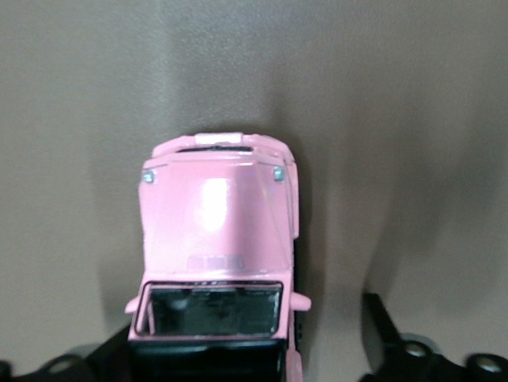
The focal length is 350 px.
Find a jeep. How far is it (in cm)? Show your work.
Position in the image: (218, 231)
Opposite edges: (144, 257), (293, 257)
Span in pixels = 293 - 144 = 149 px
True span ~ 4.9 cm
Depth = focal length * true span / span in pixels = 350 * 4.9 / 149 = 11.5 cm
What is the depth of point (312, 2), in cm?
11.9
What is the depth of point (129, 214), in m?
0.136
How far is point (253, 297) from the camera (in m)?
0.109
